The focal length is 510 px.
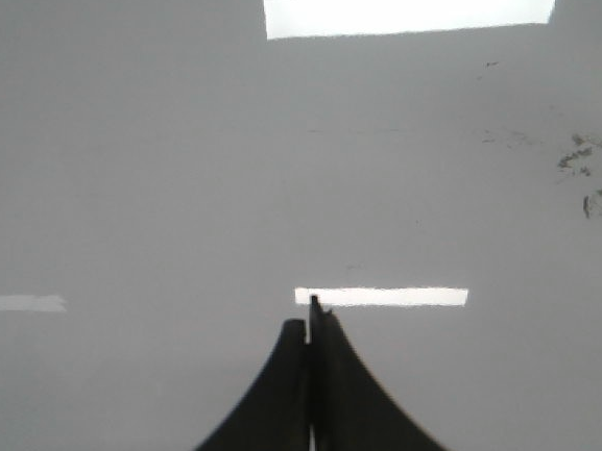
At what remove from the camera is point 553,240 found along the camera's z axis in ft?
1.11

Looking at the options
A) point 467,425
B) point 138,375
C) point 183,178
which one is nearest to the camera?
point 467,425

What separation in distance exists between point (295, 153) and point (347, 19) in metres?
0.11

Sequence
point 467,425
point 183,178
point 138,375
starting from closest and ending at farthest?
point 467,425 < point 138,375 < point 183,178

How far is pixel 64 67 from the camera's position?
39.4cm

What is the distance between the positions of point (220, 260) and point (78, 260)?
0.330 ft

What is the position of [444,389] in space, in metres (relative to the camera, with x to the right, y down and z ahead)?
(0.091, 0.103, 0.327)

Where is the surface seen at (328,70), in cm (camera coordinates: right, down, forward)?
(2.0, -11.5, 37.7)

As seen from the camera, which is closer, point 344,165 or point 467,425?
point 467,425

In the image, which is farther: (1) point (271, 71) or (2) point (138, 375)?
(1) point (271, 71)

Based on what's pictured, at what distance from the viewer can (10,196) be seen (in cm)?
37.7

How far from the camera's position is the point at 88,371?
34.7 centimetres

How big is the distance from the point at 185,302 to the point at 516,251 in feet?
0.74

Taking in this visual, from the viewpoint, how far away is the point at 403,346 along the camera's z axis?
0.34 metres

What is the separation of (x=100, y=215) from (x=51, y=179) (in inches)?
1.86

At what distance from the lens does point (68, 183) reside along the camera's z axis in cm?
37.6

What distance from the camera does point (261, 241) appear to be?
356 mm

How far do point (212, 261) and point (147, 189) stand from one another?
7.3 centimetres

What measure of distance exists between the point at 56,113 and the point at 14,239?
3.86 inches

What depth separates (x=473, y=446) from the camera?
32.0 centimetres

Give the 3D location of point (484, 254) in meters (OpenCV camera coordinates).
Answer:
(0.122, 0.019, 0.341)

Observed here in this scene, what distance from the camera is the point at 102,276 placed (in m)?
0.36
